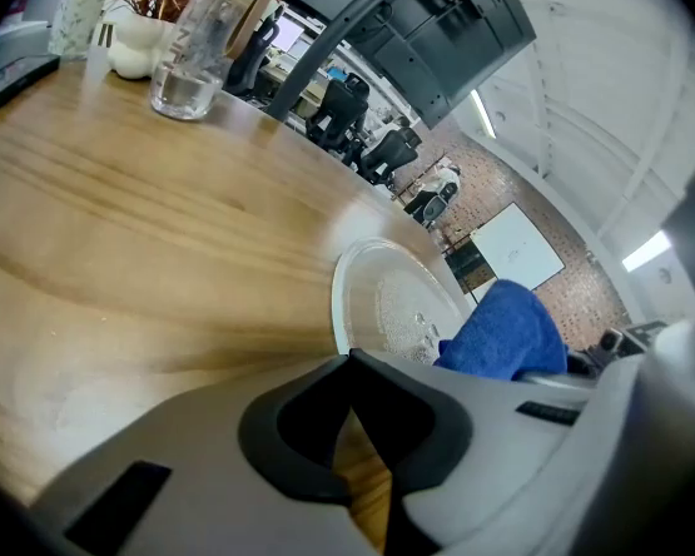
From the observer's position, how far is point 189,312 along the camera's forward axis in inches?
2.89

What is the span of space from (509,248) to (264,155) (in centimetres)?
306.5

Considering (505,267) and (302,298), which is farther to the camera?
(505,267)

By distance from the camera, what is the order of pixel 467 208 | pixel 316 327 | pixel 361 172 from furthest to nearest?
pixel 467 208
pixel 361 172
pixel 316 327

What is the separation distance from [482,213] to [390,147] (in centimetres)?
235.4

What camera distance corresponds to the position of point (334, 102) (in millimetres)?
1421

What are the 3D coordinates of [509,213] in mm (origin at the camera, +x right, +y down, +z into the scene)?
(2355, -894, 2143)

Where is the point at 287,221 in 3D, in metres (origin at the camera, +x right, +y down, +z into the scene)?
(-0.052, -0.049, 0.153)

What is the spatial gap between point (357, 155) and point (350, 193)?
7.838 feet

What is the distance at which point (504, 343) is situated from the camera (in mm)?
115

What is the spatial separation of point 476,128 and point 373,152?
3.04m

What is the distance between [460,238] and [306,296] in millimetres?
3835

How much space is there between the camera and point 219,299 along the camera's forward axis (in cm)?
8.7

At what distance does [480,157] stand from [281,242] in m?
4.65

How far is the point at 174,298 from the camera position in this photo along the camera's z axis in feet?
0.23

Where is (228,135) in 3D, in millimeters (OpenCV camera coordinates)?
(-132, -153, 153)

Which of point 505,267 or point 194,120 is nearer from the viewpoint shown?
point 194,120

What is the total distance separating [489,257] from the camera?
91.26 inches

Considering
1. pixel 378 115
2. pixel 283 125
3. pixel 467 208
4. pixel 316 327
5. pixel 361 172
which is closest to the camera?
pixel 316 327

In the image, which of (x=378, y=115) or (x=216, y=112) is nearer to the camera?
(x=216, y=112)

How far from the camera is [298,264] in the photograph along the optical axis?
13.7 centimetres

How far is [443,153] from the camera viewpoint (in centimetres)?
348.9

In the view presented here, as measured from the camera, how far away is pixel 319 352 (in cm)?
11.2
